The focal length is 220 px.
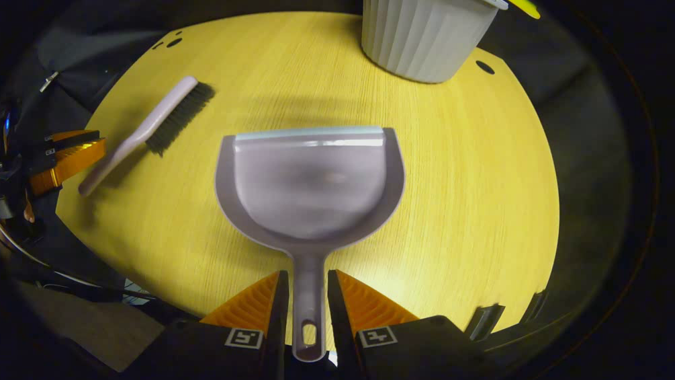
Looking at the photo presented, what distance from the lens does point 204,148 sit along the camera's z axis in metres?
0.24

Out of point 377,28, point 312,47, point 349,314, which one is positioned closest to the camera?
point 349,314

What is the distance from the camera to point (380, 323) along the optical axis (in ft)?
0.27

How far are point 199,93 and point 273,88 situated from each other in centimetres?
11.3

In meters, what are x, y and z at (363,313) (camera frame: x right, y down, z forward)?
(0.016, 0.071, 0.094)

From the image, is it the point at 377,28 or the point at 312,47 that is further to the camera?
the point at 312,47

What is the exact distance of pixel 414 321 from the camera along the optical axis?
0.248 ft

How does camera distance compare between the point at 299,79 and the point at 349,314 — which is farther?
the point at 299,79

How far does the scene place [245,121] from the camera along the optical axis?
25.4cm

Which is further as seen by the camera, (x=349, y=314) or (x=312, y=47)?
(x=312, y=47)

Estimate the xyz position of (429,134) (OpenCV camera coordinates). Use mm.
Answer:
(129, -83, 268)

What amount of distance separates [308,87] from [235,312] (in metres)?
0.31

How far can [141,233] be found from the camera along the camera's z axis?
20.1 cm

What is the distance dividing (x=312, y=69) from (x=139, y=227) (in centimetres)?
38.1

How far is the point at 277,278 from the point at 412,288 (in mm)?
164

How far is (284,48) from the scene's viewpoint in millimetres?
304

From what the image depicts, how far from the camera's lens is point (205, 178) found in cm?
23.0

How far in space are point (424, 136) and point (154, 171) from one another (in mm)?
386

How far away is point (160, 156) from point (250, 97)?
0.17m

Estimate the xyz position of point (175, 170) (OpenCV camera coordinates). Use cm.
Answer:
(-21.6, -2.9, 22.8)

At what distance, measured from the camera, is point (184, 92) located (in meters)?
0.20

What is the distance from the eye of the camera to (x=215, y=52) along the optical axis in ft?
0.98

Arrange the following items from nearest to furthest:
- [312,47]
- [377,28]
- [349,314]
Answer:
[349,314]
[377,28]
[312,47]
